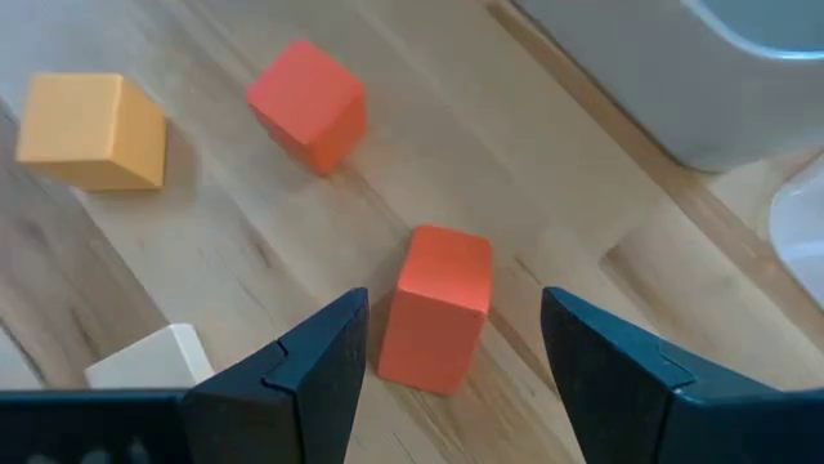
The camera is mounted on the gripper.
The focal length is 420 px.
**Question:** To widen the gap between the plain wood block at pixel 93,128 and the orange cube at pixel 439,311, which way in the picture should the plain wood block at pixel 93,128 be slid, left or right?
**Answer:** Left

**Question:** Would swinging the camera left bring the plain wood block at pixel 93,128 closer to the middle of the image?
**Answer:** Yes

